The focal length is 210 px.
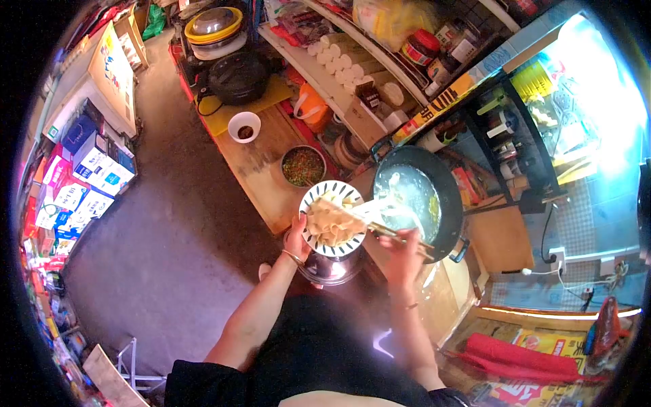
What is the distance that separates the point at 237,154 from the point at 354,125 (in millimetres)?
545

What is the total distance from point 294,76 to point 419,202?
0.93 m

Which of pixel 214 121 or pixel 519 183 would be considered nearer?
pixel 519 183

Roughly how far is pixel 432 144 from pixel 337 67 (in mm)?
501

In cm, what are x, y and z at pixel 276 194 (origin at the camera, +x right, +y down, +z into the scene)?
(-27.0, -7.9, 89.9)

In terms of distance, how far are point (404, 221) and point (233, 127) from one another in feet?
2.72

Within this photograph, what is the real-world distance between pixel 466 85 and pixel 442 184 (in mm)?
463

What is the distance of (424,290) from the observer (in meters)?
0.79

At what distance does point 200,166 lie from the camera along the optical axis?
127.7cm

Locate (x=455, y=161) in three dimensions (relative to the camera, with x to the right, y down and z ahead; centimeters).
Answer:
(47.0, -20.1, 71.6)

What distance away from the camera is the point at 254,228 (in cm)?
136.2

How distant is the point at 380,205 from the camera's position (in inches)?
25.17

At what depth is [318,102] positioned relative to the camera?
85.9 cm

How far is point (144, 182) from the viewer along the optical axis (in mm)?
1112

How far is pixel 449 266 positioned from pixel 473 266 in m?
0.22

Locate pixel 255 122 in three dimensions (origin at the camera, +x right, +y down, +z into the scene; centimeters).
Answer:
(-37.5, -41.3, 84.2)

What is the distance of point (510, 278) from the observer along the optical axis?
83.5 cm

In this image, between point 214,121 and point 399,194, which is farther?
point 214,121

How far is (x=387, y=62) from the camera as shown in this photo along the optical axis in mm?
440

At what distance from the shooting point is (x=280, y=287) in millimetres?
413
